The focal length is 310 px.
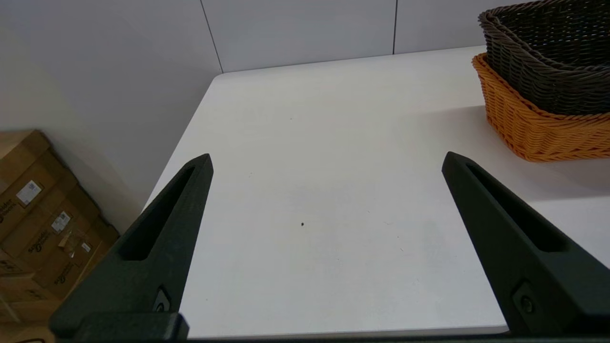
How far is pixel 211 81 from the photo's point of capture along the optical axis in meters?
0.725

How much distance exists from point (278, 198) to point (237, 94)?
31.0cm

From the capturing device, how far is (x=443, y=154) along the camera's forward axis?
17.01 inches

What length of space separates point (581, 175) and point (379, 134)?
0.260m

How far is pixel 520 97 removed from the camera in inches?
14.51

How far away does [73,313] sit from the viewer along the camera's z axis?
6.2 cm

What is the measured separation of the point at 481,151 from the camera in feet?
1.402

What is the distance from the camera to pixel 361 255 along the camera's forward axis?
32.8 centimetres

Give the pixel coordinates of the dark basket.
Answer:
(548, 57)

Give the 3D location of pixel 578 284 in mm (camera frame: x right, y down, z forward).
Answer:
(58, 23, 65)

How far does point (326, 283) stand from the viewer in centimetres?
30.9

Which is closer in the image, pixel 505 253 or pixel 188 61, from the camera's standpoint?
pixel 505 253

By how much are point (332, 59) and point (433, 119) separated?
0.980 feet

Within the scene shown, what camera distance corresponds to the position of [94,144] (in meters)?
0.859

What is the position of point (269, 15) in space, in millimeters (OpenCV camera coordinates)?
(-81, -328, 624)

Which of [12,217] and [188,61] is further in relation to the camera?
[12,217]

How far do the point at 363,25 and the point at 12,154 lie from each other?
93.3 cm

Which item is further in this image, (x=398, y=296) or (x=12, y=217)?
(x=12, y=217)
